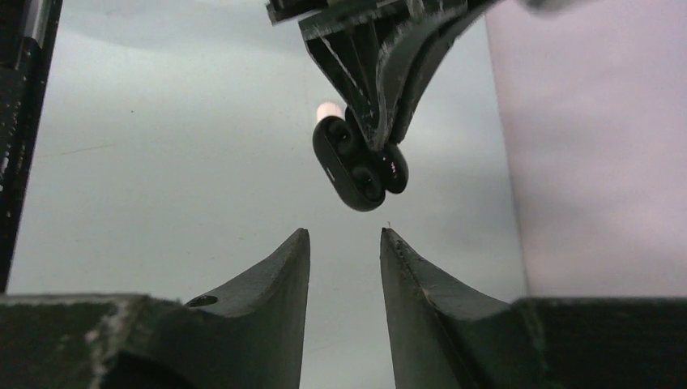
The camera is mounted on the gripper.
Depth of the surface at (437, 75) from the viewer? Answer: 640 mm
Depth of the surface at (30, 203) from the viewer? Answer: 356 mm
Depth of the surface at (369, 322) from the viewer? Answer: 473 mm
